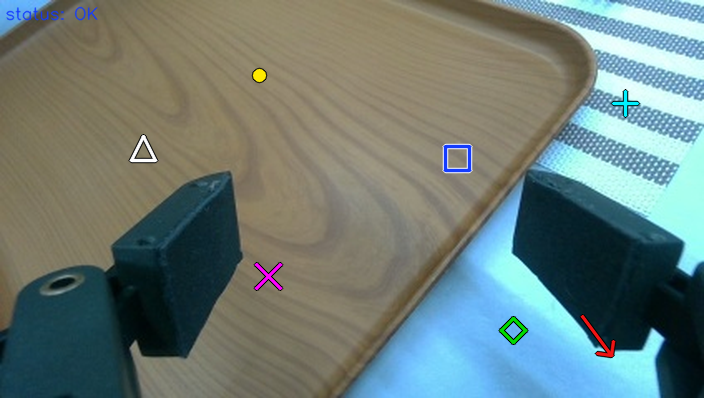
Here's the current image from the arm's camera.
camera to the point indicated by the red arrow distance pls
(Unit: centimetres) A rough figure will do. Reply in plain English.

Approximately 11 centimetres.

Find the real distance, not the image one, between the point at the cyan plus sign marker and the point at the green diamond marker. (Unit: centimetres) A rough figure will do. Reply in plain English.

~11 centimetres

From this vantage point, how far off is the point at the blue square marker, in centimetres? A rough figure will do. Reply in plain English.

Depth: 15 centimetres.

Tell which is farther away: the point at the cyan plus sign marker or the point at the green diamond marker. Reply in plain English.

The point at the cyan plus sign marker is the farther one.

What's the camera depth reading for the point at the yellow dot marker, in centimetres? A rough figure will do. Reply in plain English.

Approximately 21 centimetres.

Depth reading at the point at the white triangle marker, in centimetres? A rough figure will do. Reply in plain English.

Roughly 20 centimetres.

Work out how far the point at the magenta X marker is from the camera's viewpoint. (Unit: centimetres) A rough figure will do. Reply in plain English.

It's 15 centimetres away.

